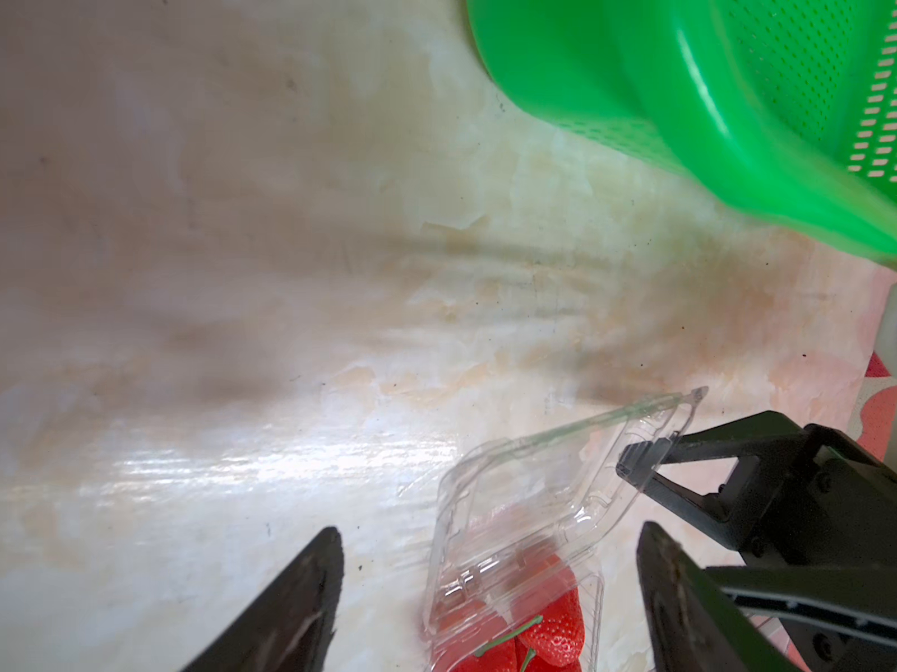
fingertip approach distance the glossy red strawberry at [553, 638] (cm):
4.2
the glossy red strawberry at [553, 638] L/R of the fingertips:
right
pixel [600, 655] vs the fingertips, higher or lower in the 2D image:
lower
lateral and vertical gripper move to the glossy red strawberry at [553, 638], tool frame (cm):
right by 3.5, then down by 12.8
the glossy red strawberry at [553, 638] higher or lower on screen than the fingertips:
lower
